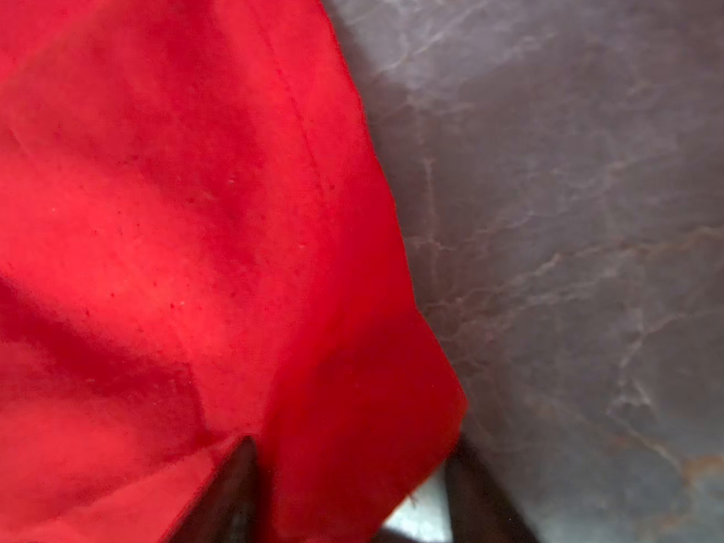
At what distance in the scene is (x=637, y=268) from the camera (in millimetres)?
93

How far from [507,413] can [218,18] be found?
0.129 meters

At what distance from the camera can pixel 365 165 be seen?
102 mm

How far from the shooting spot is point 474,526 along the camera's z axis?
0.069 m

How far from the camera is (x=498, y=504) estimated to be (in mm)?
70

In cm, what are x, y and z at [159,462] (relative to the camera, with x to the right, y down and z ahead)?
(-6.1, 5.3, 11.1)

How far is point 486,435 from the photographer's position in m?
0.102

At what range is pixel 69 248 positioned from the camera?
0.104m

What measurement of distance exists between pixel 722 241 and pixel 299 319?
4.13 inches

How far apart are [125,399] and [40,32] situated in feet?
0.358

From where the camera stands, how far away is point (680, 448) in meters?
0.093

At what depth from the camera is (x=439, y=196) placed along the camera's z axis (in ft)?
0.336

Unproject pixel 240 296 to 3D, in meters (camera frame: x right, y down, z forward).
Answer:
(-0.035, 0.006, 0.106)

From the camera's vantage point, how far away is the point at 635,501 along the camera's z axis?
0.314 ft

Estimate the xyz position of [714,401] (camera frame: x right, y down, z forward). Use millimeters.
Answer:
(82, 28, 91)

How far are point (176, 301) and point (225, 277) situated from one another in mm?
16

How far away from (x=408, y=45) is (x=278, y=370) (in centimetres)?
9.4

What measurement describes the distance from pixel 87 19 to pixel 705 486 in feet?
0.654
